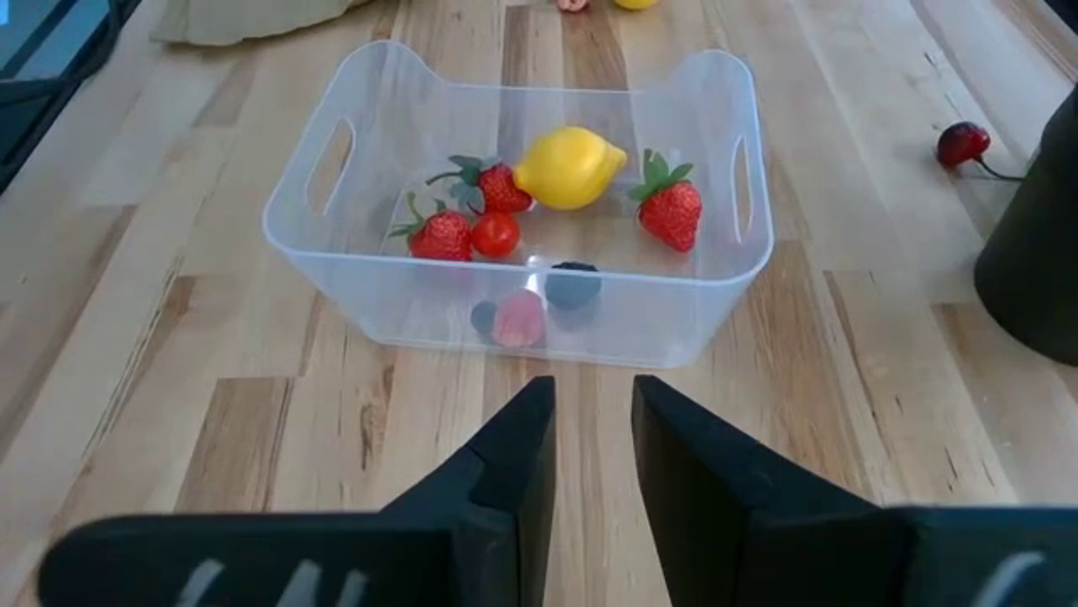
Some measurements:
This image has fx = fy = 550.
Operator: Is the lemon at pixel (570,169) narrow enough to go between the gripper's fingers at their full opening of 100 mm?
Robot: yes
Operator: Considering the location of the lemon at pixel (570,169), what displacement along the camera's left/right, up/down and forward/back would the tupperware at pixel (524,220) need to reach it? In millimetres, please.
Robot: right by 25 mm / up by 19 mm / back by 38 mm
